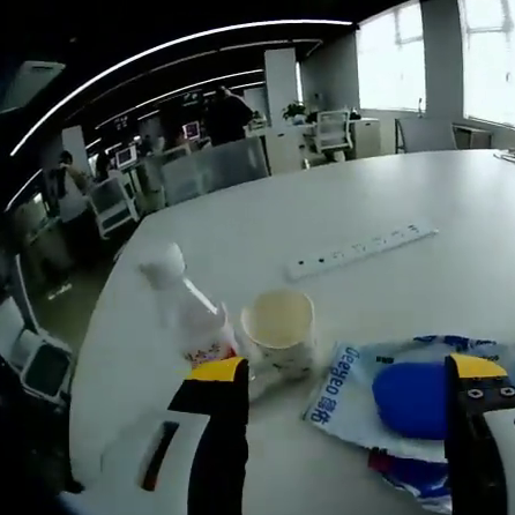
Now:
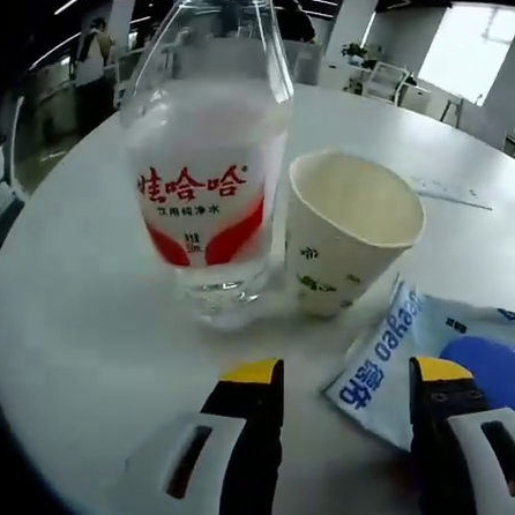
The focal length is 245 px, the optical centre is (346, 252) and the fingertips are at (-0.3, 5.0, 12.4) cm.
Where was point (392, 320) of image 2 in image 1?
[334, 370]
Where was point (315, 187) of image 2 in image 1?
[257, 324]
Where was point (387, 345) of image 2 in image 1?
[335, 385]
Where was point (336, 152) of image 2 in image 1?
[267, 291]
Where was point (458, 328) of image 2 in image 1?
[386, 361]
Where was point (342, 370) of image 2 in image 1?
[310, 404]
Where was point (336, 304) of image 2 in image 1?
[299, 370]
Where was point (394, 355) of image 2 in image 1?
[341, 390]
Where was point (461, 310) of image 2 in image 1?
[386, 348]
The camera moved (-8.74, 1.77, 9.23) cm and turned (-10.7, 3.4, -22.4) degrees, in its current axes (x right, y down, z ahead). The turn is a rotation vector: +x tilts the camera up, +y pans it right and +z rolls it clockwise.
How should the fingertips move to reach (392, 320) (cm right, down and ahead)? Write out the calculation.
In image 1: (334, 370)
Lens distortion: too large to triangulate
Estimated depth ~ 14.3 cm
Right of the camera ~ 2.8 cm
Down from the camera ~ 4.1 cm
From the fingertips = (right, down, depth) - fingertips = (2.8, 4.1, 14.3) - (-0.3, 5.0, 12.4) = (3.1, -0.9, 1.9) cm
Is that point where the fingertips would close? no
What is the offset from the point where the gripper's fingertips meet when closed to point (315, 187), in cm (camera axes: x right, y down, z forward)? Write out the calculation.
In image 1: (257, 324)
Lens distortion: too large to triangulate
Estimated depth ~ 13.1 cm
Right of the camera = (x - centre x) * depth / focal length = (315 - 346) * 13.1 / 245 = -1.7 cm
Down from the camera = (y - centre y) * depth / focal length = (187 - 252) * 13.1 / 245 = -3.5 cm
From the fingertips = (right, down, depth) - fingertips = (-1.7, -3.5, 13.1) - (-0.3, 5.0, 12.4) = (-1.4, -8.5, 0.7) cm
Is that point where the fingertips would close? no
